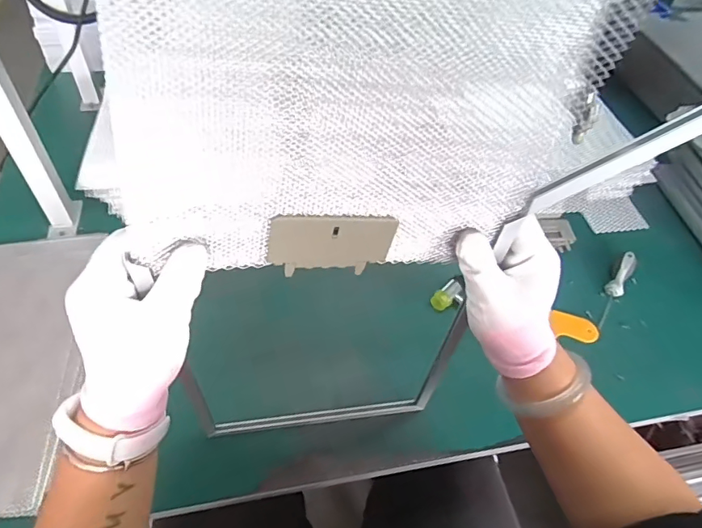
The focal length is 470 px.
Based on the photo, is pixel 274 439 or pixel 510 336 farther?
pixel 274 439

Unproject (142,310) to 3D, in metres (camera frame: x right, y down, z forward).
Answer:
(-0.131, 0.029, 0.287)

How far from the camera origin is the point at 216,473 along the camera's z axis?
521 mm

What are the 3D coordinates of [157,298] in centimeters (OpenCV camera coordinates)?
(-12.2, 2.1, 28.7)

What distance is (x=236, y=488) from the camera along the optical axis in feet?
1.698

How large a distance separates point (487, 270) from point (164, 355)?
22.7 centimetres

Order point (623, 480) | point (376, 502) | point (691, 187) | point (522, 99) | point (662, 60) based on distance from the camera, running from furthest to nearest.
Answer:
point (662, 60), point (691, 187), point (376, 502), point (522, 99), point (623, 480)

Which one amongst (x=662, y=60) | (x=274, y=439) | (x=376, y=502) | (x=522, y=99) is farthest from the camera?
(x=662, y=60)

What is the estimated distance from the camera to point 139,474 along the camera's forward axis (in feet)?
1.063

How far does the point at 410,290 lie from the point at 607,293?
0.295 meters

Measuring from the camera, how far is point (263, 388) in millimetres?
716

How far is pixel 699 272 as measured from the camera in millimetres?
799

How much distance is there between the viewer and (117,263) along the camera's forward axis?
274 mm

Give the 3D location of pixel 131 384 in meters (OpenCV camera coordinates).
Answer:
(-0.141, 0.076, 0.295)

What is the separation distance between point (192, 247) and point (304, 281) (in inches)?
18.00

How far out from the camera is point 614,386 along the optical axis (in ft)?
2.161

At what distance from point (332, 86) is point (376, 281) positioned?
0.316m

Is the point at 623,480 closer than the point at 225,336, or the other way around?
the point at 623,480

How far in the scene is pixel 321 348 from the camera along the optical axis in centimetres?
72.7

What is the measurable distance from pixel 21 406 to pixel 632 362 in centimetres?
76.4

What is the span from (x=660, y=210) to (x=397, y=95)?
0.654 m

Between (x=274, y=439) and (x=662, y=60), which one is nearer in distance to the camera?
(x=274, y=439)

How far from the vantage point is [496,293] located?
1.103 feet
